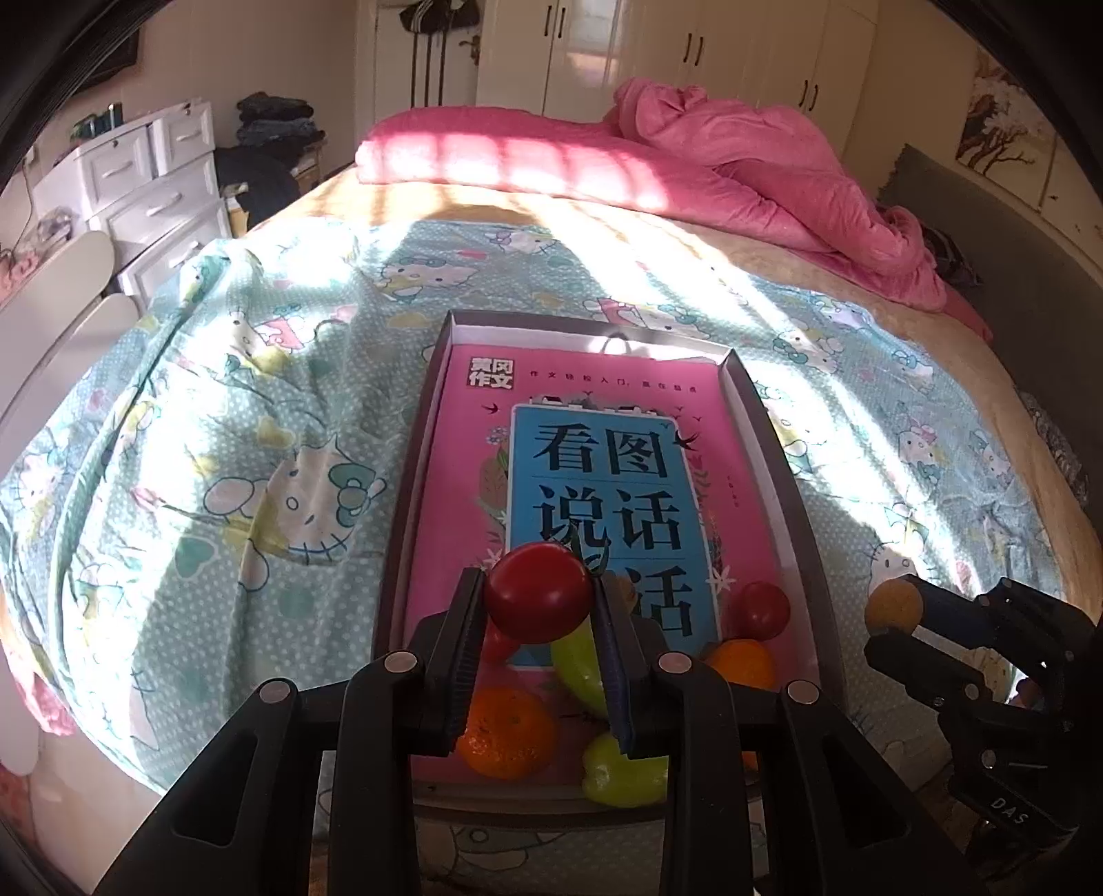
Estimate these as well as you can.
How wide is the red tomato at pixel <538, 602> where the fingers would close on it (inches)? Roughly is fine. Don't use digits.
One inch

Compute the norm of the vector from the red tomato at pixel <538, 602> to the shallow dark-rimmed tray at pixel <761, 441>. Measure in inches. Roughly is fine. Don't use digits.
Nine inches

Need depth of the red tomato at pixel <538, 602> from the camera. Measure in inches. Roughly is fine. Don't use digits.
Four inches

From this vantage point, how far off is the shallow dark-rimmed tray at pixel <761, 441> (inches)? Roughly is fine. Don't use digits.
Ten inches

